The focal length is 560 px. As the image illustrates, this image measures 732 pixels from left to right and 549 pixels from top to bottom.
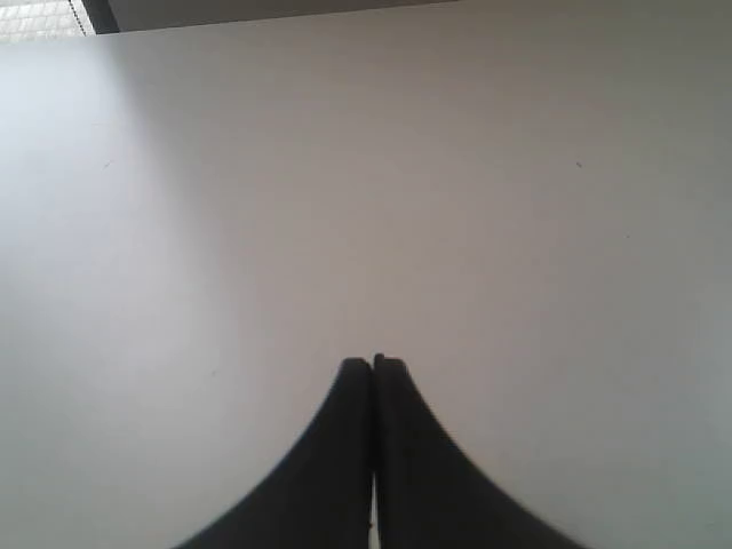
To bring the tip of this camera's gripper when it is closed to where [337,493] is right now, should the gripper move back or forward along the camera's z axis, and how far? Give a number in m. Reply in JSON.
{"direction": "back", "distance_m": 0.050}

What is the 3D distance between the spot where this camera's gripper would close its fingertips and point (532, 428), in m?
0.14

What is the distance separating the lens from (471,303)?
29.3cm

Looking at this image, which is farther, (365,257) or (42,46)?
(42,46)

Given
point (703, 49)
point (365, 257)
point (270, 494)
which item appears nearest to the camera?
point (270, 494)

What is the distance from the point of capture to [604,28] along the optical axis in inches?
22.07

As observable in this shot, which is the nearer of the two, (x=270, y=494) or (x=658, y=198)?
(x=270, y=494)

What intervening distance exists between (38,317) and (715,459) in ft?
1.08

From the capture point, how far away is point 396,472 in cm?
7.5

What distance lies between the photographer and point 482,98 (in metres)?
0.47

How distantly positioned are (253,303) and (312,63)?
0.33 m

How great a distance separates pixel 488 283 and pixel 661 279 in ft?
0.29

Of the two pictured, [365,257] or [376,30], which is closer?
[365,257]

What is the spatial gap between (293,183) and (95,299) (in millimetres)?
146

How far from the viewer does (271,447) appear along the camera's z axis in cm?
24.1

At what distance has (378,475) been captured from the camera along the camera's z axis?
0.303ft

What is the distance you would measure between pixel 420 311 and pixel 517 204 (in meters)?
0.11

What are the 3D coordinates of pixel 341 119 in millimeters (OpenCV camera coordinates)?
(-18, -106, 462)

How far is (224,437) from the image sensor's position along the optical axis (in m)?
0.25

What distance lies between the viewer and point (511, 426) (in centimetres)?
23.8

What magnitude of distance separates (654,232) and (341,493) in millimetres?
308

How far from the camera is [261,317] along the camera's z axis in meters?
0.30

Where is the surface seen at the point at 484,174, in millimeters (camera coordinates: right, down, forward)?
(82, -51, 385)

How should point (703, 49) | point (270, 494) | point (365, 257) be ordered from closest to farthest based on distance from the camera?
point (270, 494), point (365, 257), point (703, 49)

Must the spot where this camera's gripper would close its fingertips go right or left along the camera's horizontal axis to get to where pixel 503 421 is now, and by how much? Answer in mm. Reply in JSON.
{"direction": "right", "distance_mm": 58}

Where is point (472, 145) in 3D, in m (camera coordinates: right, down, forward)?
(0.080, -0.076, 0.415)

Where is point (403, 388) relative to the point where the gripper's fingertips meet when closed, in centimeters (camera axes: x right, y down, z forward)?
(0.5, -0.7, -2.0)
